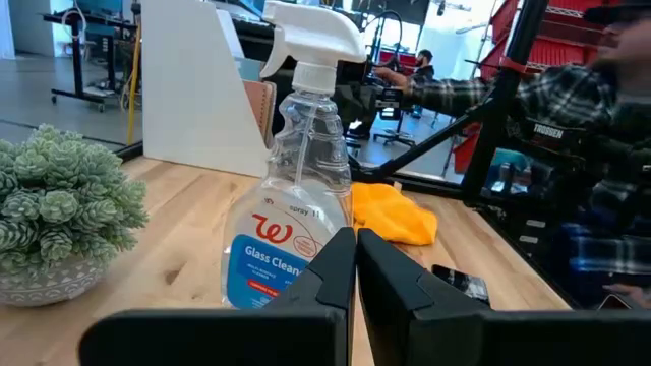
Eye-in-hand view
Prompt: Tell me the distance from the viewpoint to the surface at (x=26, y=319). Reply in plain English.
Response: Close to 10.6 inches.

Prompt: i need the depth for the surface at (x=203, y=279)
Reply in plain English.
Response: It's 13.9 inches away.

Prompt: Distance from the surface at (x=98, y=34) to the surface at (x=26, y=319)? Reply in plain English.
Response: Best guess: 171.7 inches.

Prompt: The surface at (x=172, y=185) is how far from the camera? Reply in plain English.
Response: Its depth is about 21.6 inches.

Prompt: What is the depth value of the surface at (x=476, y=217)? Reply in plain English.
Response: 27.1 inches from the camera.

